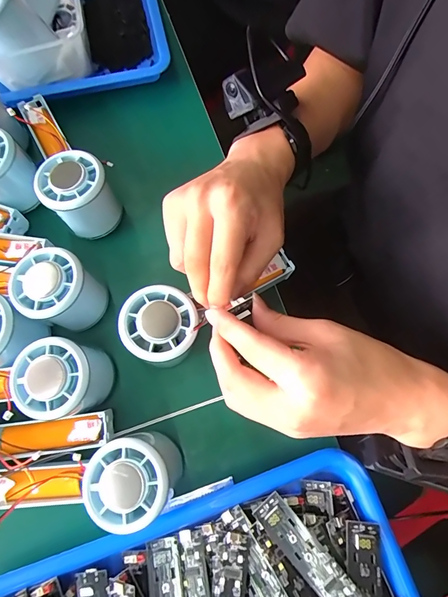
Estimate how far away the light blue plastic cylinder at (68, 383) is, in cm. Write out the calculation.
Endpoints: (9, 378), (115, 378)
True span ≈ 8.4 cm
Span in the image = 115 − 9 = 106 px
Focal length ≈ 350 px
Depth = focal length × true span / span in the image = 350 × 8.4 / 106 = 27.7 cm
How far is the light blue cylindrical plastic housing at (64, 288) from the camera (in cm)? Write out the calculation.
Endpoints: (8, 292), (108, 292)
True span ≈ 8.4 cm
Span in the image = 108 − 8 = 100 px
Depth = focal length × true span / span in the image = 350 × 8.4 / 100 = 29.4 cm
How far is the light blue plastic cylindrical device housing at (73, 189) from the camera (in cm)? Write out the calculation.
Endpoints: (57, 154), (96, 239)
True span ≈ 8.5 cm
Span in the image = √((96 − 57)² + (239 − 154)²) = 94 px
Depth = focal length × true span / span in the image = 350 × 8.5 / 94 = 31.6 cm
